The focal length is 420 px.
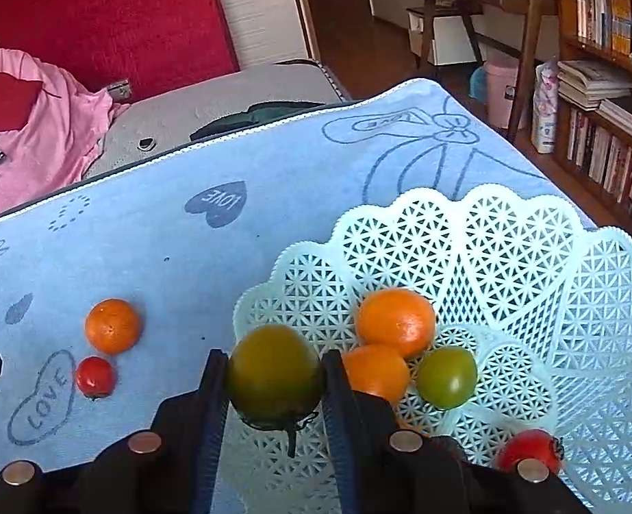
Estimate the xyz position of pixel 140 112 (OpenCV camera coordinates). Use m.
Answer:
(-0.880, -0.743, 1.921)

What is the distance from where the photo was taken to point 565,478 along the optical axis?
14.2cm

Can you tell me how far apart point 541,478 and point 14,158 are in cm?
153.8

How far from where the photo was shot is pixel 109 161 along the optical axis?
1472mm

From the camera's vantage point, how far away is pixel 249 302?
20.9 cm

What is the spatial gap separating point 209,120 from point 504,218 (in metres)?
1.533

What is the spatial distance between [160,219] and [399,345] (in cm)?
27.8

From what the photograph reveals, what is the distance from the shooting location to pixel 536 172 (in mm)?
338

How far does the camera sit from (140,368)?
253mm

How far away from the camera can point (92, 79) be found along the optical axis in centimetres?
258.5

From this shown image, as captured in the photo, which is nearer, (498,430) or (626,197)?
(498,430)

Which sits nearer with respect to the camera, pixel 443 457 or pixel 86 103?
pixel 443 457

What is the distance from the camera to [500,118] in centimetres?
194.7

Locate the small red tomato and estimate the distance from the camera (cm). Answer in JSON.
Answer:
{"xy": [95, 376], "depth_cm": 23.1}

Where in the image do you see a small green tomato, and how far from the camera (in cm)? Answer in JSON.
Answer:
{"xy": [448, 376], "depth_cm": 18.0}

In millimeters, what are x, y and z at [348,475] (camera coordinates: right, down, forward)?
(7, 44, 76)

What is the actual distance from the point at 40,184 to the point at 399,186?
1.324 m

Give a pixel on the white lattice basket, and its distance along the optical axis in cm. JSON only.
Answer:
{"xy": [585, 289], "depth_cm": 19.1}

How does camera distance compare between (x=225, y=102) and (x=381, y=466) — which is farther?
(x=225, y=102)

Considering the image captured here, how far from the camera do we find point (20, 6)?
2165mm
